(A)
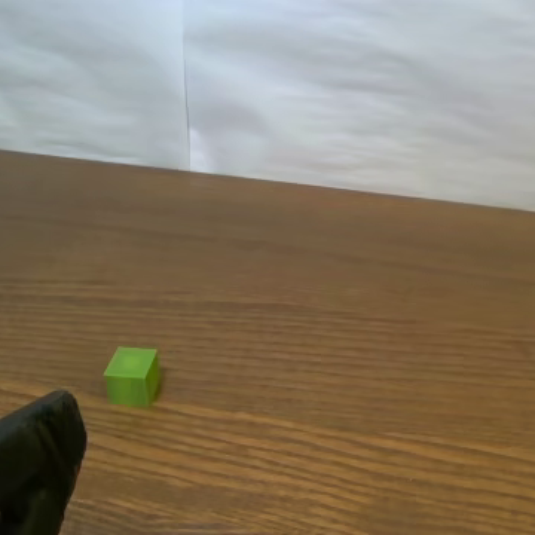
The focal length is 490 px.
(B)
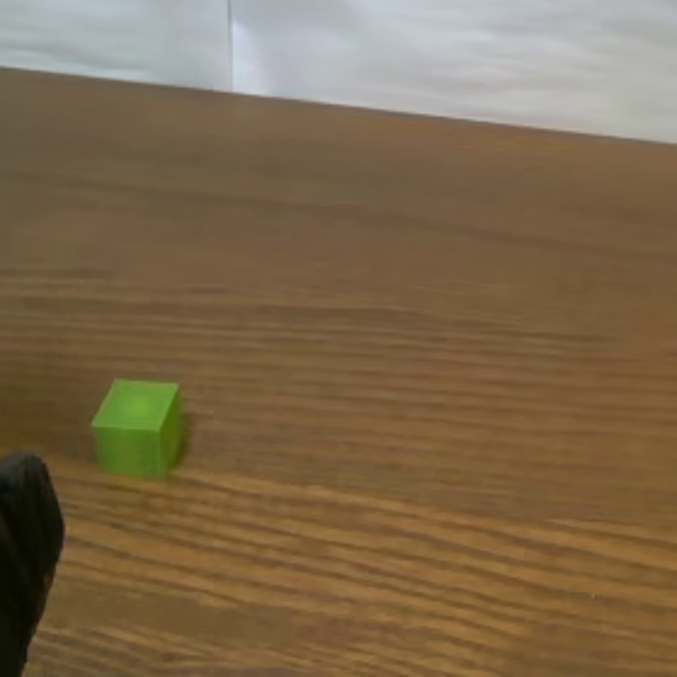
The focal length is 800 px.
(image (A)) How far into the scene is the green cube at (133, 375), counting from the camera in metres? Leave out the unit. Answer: 0.307
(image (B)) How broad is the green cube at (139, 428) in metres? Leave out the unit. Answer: 0.033
